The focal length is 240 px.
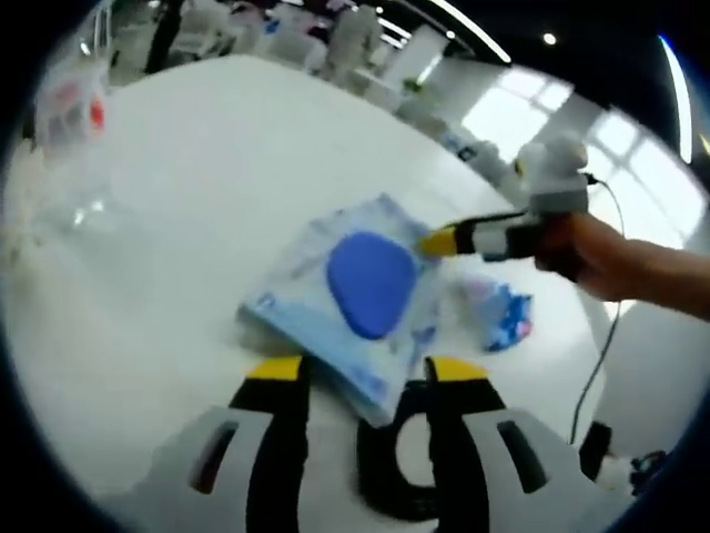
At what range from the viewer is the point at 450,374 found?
0.286 ft

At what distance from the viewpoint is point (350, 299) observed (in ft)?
0.49

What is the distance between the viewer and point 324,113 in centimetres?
40.2

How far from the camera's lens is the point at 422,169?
0.48 meters

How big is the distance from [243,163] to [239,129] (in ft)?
0.27

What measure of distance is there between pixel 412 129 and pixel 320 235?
0.85 metres

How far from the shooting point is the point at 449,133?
246.8 cm

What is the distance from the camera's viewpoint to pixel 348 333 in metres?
0.14

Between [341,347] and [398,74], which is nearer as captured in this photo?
[341,347]

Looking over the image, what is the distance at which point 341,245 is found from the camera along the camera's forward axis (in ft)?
0.57

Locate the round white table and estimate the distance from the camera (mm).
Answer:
(189,222), 130 mm

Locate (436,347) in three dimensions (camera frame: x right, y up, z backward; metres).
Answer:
(0.061, -0.072, -0.184)

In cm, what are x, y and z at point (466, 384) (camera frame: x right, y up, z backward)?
(4.0, -4.9, -7.8)

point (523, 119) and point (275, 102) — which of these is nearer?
point (275, 102)

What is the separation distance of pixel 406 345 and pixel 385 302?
0.115 feet

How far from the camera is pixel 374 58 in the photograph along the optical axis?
12.344ft

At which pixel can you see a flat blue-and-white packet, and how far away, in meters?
(361,291), 0.160 meters

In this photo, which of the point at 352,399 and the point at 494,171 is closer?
the point at 352,399

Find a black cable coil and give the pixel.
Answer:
(382, 490)

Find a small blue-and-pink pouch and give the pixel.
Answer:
(506, 317)

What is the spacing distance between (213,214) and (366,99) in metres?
2.76
